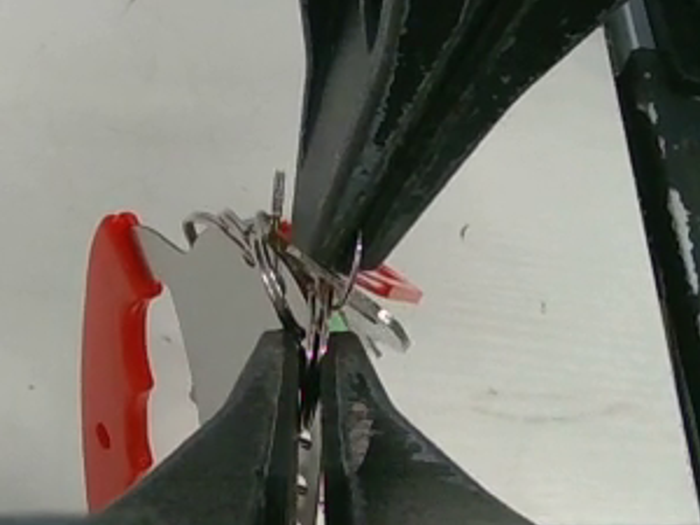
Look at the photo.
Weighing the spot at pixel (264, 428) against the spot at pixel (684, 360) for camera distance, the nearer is the spot at pixel (264, 428).
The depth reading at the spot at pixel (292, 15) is 38.1 cm.
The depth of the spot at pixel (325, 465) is 9.1 cm.
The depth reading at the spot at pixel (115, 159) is 32.7 cm.
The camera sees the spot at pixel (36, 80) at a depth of 34.1 cm.
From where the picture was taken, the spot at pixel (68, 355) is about 28.4 cm away.
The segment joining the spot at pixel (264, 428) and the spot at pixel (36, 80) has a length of 27.9 cm.
